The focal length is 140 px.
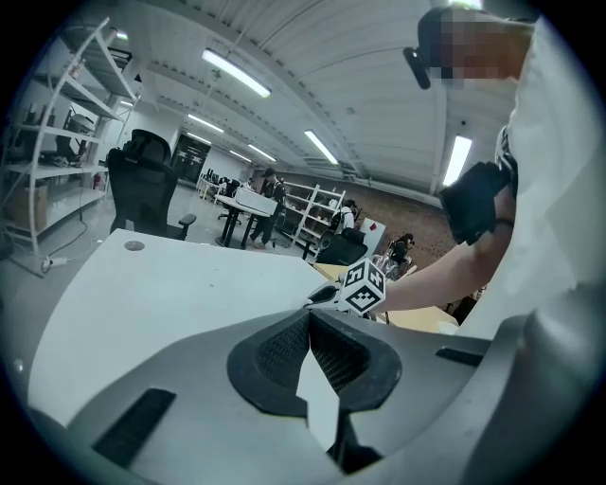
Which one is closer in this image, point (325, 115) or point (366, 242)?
point (325, 115)

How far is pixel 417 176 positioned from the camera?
2656 millimetres

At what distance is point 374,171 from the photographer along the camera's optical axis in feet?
11.57

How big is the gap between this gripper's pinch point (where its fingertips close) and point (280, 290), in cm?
33.7

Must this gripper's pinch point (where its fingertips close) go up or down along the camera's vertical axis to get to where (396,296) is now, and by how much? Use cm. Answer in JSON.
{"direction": "down", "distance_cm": 6.6}

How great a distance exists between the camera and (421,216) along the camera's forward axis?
9.662 ft

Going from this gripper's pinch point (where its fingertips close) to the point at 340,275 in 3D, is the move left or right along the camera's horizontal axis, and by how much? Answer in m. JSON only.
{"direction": "right", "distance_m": 0.072}

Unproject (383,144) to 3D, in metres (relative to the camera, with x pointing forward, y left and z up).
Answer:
(2.302, -1.519, 1.879)

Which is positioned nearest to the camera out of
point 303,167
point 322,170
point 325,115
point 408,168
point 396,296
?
point 396,296

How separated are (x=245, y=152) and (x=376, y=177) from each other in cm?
498.0

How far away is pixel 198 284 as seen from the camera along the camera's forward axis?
0.28 m

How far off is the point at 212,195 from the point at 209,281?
617.4cm

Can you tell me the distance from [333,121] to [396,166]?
171.9 centimetres

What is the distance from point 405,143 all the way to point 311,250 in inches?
132.72

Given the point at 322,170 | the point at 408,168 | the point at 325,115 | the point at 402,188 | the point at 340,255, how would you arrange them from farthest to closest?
the point at 322,170, the point at 402,188, the point at 408,168, the point at 325,115, the point at 340,255

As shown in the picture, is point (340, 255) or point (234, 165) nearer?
point (340, 255)

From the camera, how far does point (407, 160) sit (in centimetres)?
234.5

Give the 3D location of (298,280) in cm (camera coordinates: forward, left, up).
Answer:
(53.1, 2.6, -15.6)

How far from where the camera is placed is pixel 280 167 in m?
5.38

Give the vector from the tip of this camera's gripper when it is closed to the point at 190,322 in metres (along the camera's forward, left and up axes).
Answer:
(0.076, 0.205, -0.089)

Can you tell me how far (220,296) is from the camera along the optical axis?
0.28 metres

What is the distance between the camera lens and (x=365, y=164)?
3388 mm

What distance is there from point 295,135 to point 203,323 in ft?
14.45

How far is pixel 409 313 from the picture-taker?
642mm

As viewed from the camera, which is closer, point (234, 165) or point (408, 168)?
point (408, 168)

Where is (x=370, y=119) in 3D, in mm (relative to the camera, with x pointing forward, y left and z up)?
(1838, -1080, 1999)

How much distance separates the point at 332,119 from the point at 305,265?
292.2cm
